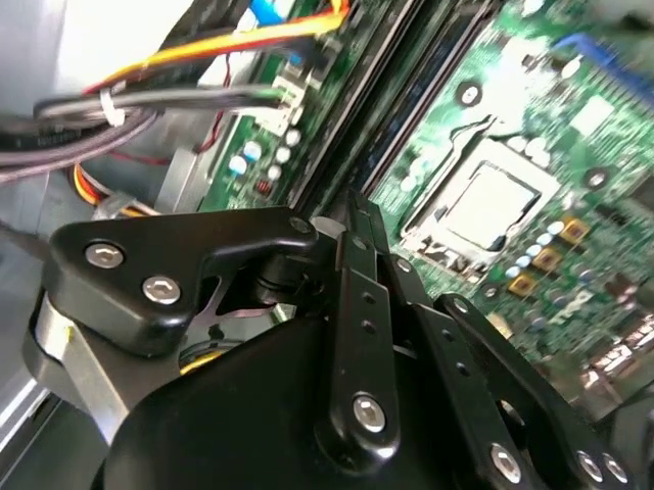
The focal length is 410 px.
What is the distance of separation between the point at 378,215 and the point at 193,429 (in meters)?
0.116

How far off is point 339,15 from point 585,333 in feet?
0.717

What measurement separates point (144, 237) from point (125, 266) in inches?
0.43

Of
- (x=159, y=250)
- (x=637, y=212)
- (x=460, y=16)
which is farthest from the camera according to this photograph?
(x=637, y=212)

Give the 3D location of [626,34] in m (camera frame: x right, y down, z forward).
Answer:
(0.096, -0.066, 0.128)

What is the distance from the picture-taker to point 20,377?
0.520ft

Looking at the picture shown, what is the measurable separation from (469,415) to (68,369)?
75 mm

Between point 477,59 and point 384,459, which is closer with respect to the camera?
point 384,459

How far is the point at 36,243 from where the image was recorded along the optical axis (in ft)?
0.450

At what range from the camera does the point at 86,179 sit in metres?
0.170

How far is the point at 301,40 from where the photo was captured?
0.422ft

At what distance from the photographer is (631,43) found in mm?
130

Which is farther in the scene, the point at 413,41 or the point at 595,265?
the point at 595,265

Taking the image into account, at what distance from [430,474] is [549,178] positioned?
0.159m

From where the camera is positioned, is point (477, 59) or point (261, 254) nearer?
point (261, 254)

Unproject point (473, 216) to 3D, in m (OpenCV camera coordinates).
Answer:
(0.071, -0.012, 0.193)

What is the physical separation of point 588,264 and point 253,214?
0.611 feet

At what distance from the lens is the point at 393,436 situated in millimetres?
63

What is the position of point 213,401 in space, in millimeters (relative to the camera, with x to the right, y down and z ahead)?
(-17, 25, 62)

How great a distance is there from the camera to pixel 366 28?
0.157 meters

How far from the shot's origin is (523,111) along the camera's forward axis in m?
0.174

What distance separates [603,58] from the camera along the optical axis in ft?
0.498

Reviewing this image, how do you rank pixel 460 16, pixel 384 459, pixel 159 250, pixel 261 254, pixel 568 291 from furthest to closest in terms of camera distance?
pixel 568 291
pixel 460 16
pixel 261 254
pixel 159 250
pixel 384 459
